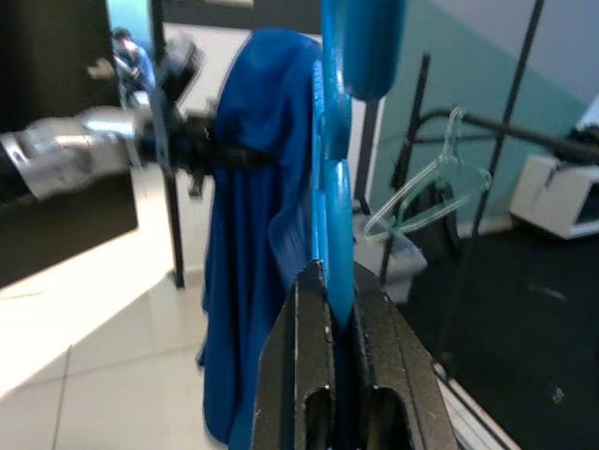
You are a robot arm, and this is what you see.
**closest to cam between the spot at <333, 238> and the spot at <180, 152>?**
The spot at <333, 238>.

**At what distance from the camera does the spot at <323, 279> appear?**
8.6 centimetres.

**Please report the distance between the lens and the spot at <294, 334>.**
7.3 centimetres.

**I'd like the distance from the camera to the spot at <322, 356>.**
6.8 centimetres.

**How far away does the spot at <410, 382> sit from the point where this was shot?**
6.6 centimetres.

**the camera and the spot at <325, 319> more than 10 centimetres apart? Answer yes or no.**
No.

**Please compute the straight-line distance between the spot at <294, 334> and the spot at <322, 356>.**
0.8 centimetres.

